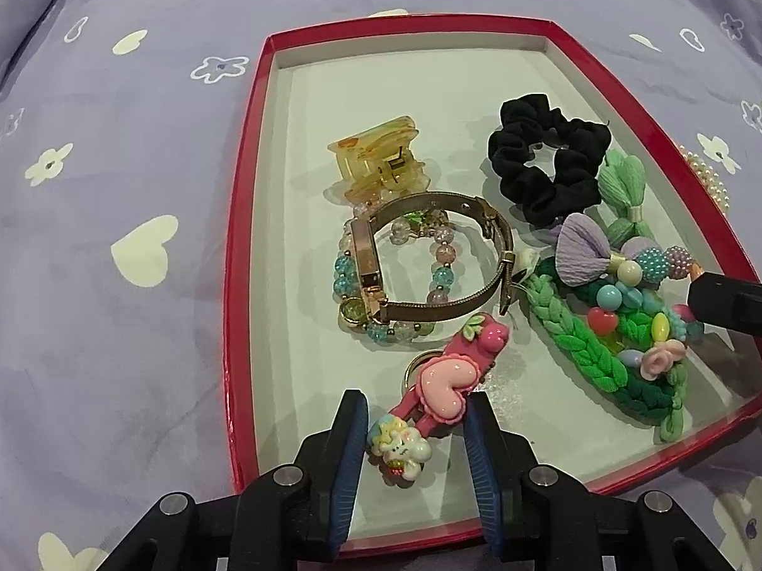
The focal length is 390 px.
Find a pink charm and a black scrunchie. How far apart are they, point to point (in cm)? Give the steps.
Pink charm: pixel (444, 380), depth ≈ 11.5 cm
Black scrunchie: pixel (528, 121), depth ≈ 17.5 cm
Gap across the image ≈ 12.5 cm
Depth gap = 17.5 - 11.5 = 6.0 cm
Total distance = sqrt(gap across the image^2 + depth gap^2) = sqrt(12.5^2 + 6.0^2) = 13.9 cm
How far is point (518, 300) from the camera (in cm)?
14.6
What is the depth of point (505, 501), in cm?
7.1
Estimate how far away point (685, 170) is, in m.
0.15
